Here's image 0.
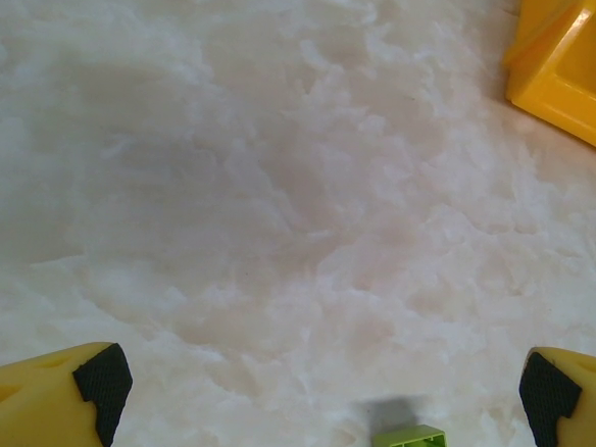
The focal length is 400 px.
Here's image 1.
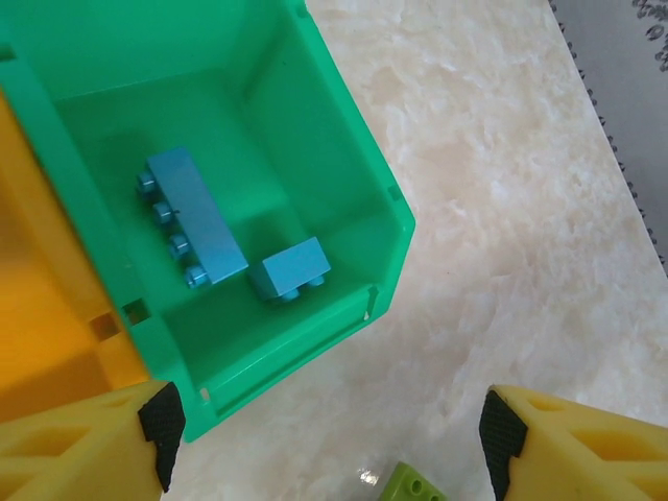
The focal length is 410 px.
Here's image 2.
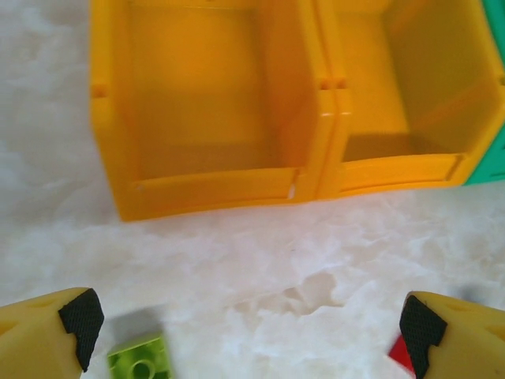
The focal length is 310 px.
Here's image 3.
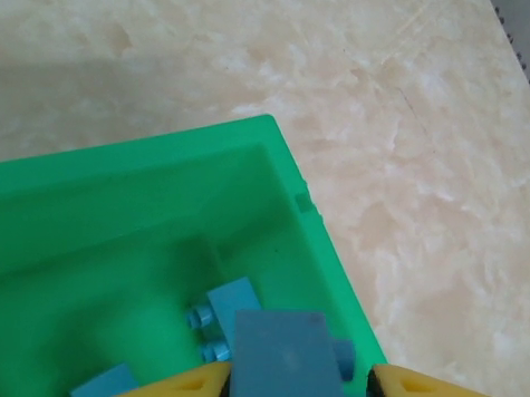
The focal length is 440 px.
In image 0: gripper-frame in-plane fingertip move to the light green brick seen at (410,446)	Right: 1.8 inches, then down: 4.9 inches.
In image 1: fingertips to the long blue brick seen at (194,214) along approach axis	4.1 inches.
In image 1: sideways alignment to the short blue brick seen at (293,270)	Left: 0.7 inches.
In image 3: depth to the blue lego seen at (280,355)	3.3 inches.
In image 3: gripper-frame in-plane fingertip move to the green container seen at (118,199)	Left: 2.4 inches, then up: 0.6 inches.
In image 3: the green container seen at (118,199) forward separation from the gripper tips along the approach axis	2.6 inches.
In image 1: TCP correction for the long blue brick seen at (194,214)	Left: 2.4 inches, then up: 0.3 inches.
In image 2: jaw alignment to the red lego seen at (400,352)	Right: 4.3 inches, then down: 5.0 inches.
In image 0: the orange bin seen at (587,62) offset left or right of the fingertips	Right: 9.1 inches.
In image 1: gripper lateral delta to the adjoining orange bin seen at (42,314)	Left: 5.0 inches.
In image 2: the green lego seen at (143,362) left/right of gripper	Left.
